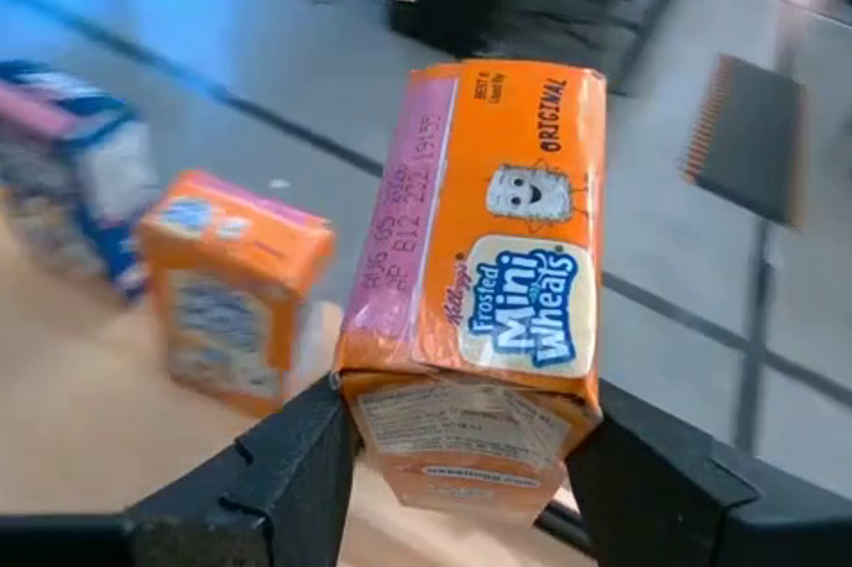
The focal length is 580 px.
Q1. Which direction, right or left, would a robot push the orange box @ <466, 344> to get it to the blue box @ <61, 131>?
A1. left

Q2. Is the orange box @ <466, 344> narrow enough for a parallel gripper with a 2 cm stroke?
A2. No.

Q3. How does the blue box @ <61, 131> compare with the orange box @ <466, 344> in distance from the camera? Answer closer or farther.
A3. farther

